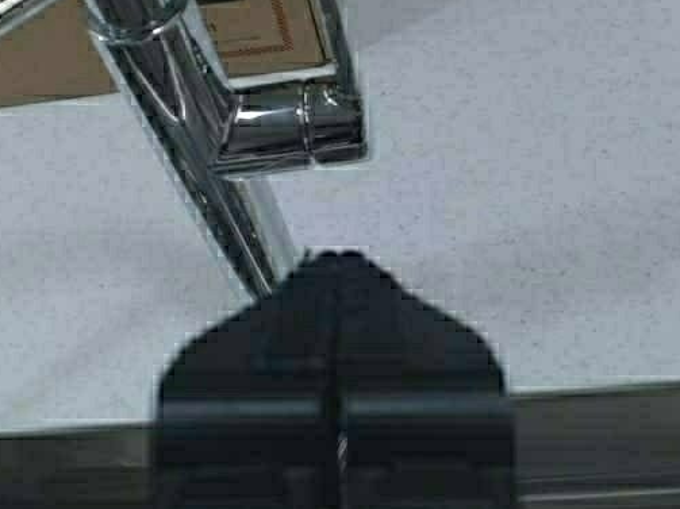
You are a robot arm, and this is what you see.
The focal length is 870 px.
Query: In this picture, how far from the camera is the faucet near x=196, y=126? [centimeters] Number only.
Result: 32.8
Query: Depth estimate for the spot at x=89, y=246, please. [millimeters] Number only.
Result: 564
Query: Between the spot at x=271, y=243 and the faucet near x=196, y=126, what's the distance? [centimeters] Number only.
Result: 9.1
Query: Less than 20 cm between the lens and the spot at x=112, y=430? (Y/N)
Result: N
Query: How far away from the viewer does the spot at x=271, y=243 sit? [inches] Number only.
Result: 16.0
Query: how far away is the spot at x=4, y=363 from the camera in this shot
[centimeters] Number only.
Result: 52.9
